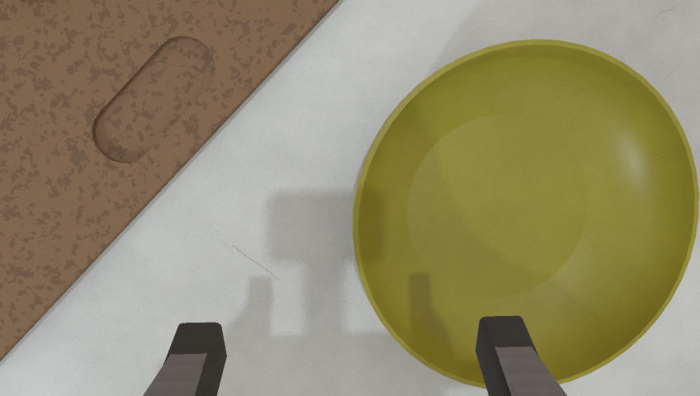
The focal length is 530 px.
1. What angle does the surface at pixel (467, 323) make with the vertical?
54 deg
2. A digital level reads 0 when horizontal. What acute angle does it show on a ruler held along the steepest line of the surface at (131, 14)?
0 deg
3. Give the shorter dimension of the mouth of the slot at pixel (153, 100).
2 centimetres
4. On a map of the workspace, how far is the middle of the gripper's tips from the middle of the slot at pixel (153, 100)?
7 centimetres
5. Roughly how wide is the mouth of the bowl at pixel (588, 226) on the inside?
11 centimetres
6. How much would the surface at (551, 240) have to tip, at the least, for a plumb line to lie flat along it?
90 deg
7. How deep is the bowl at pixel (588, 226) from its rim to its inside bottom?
3 centimetres
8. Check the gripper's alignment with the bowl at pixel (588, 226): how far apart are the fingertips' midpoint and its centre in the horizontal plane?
6 centimetres
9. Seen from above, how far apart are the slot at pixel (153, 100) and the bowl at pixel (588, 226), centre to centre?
13 centimetres
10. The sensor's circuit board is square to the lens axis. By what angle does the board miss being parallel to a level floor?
11 deg
